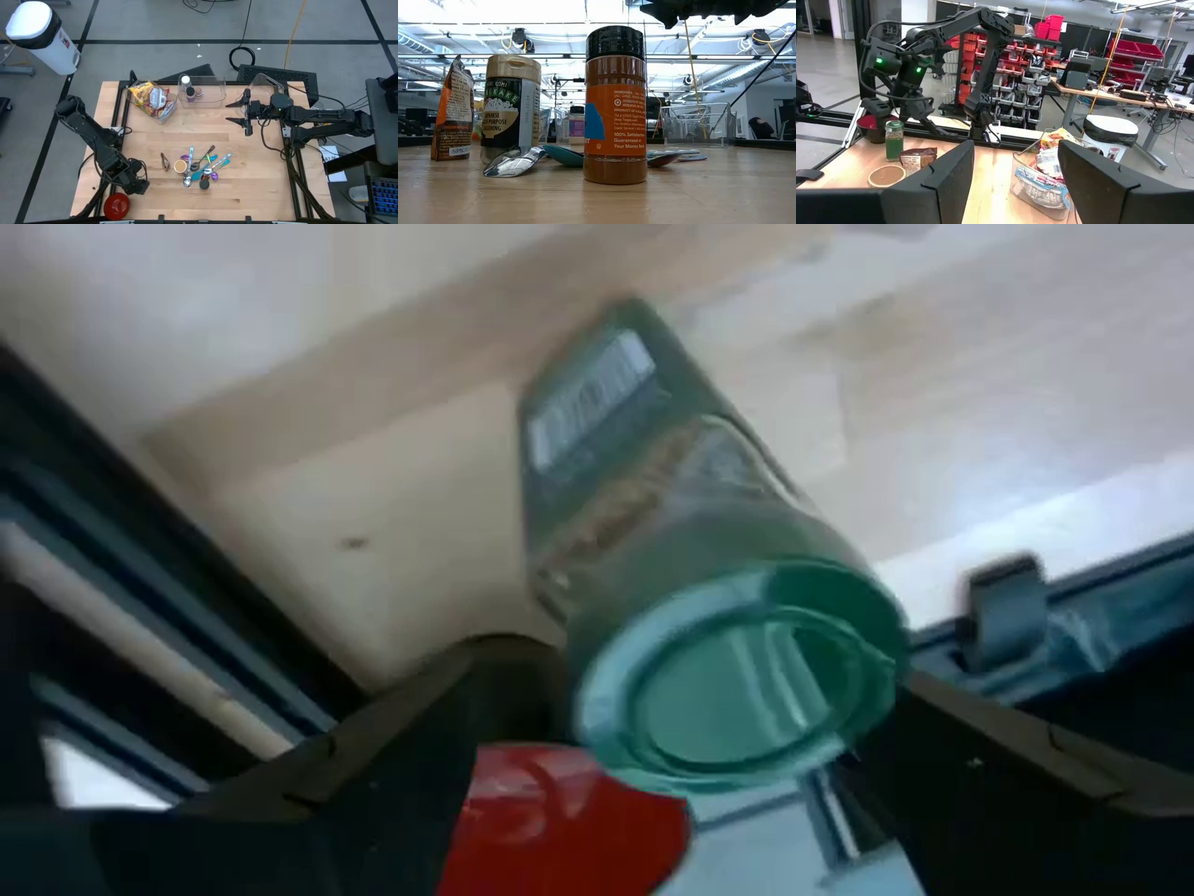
- jaw alignment to the green-lidded jar at x=699, y=623: 0 inches to the right and 1 inch up
